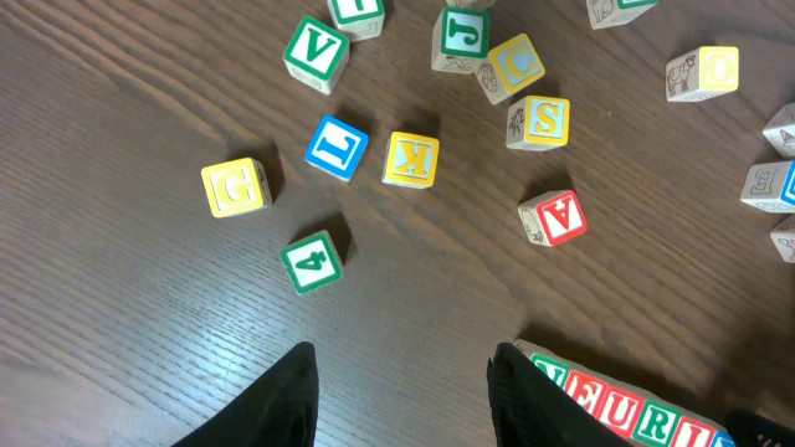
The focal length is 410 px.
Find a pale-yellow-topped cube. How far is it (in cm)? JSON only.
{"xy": [236, 181], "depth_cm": 23.6}
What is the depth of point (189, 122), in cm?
26.0
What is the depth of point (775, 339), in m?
0.321
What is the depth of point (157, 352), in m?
0.263
